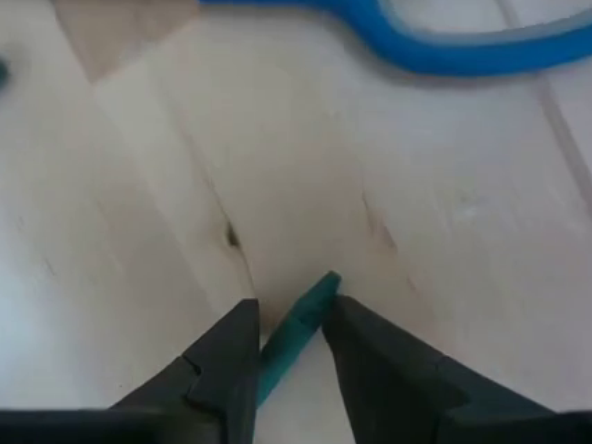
Would moving right or moving left take the gripper away from the blue-handled scissors at pixel (537, 47)?
A: left B: right
A: left
Quick one: down or up in the image to get the gripper lined up with the blue-handled scissors at pixel (537, 47)?
A: down B: up
B: up
